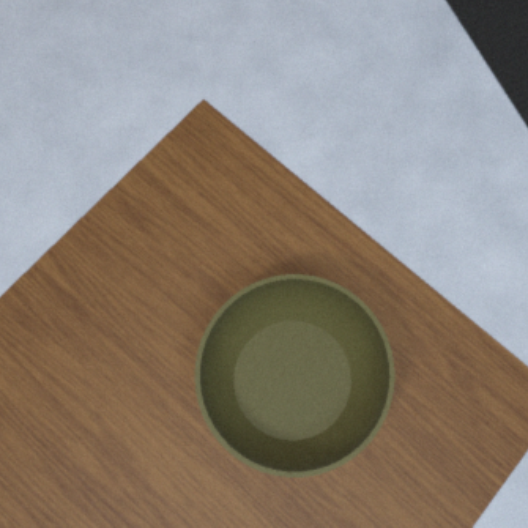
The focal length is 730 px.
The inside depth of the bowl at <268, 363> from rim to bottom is 1.9 in.
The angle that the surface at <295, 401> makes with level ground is 0°.
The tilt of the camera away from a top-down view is 14°.
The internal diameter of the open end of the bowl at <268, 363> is 4.8 in.
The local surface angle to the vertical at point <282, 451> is 36°.
